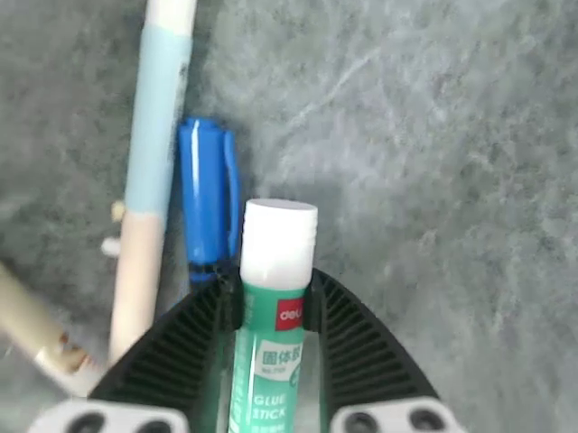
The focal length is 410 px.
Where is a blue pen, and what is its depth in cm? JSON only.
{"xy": [211, 188], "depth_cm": 11.5}
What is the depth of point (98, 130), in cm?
11.7
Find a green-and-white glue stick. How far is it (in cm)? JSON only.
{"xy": [280, 227], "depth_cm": 11.3}
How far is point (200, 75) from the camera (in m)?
0.11
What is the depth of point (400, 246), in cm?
13.1
